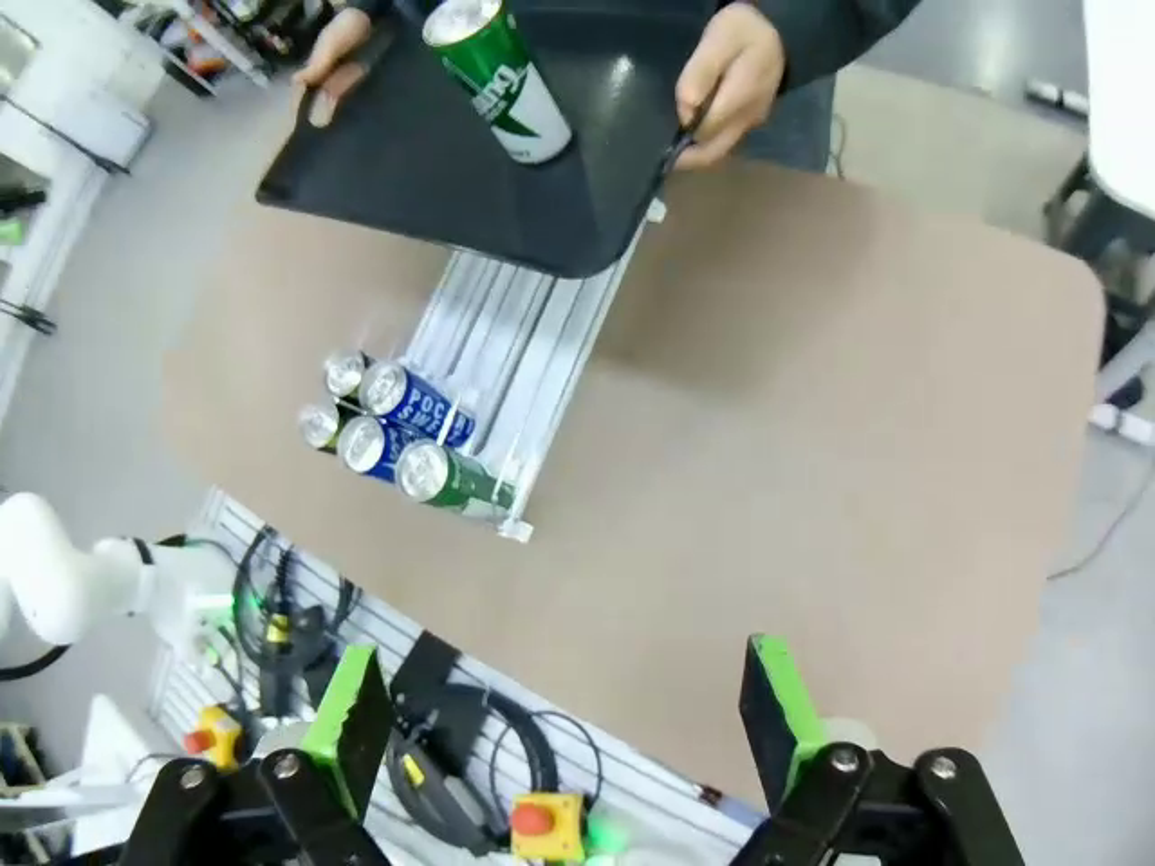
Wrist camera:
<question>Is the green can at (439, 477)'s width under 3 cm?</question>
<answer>nope</answer>
